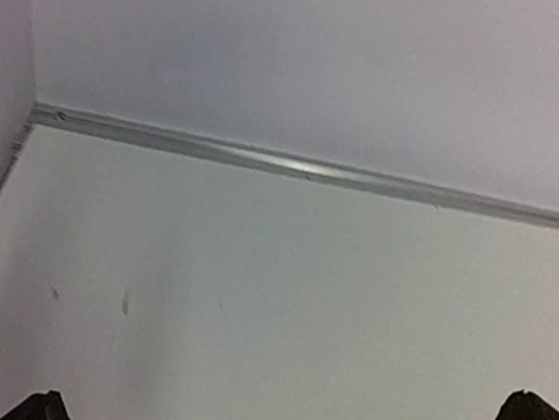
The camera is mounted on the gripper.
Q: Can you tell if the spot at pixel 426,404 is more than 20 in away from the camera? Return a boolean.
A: False
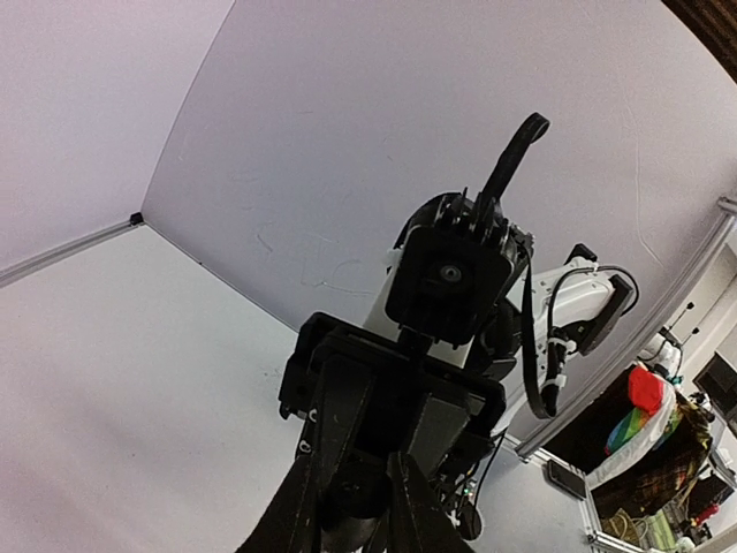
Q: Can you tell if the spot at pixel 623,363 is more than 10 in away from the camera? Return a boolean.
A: True
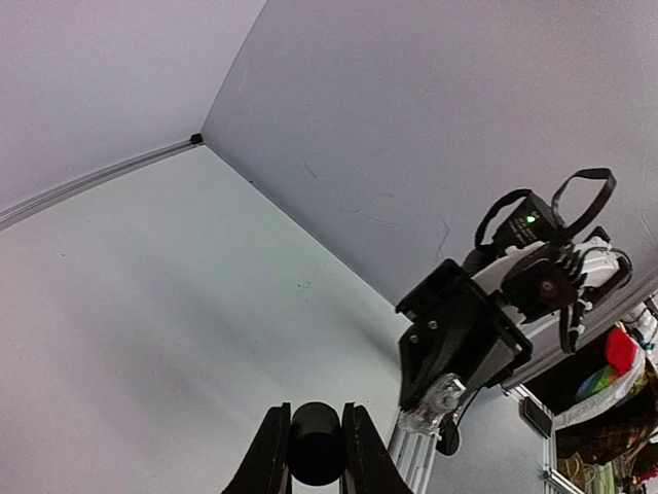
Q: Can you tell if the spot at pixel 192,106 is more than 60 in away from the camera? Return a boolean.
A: False
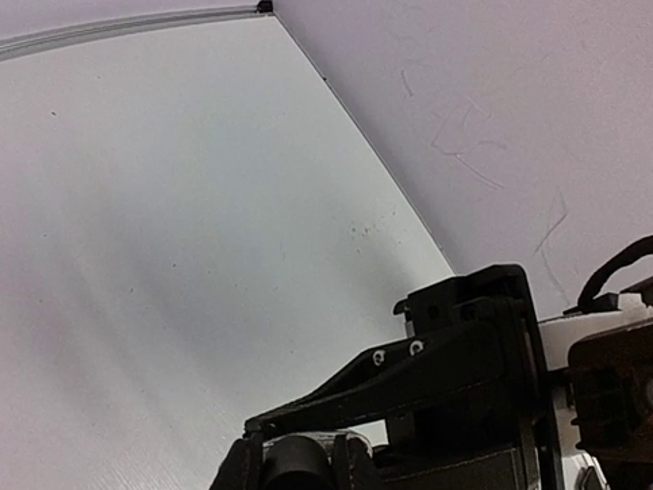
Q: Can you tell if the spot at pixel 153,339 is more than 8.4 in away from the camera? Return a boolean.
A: True
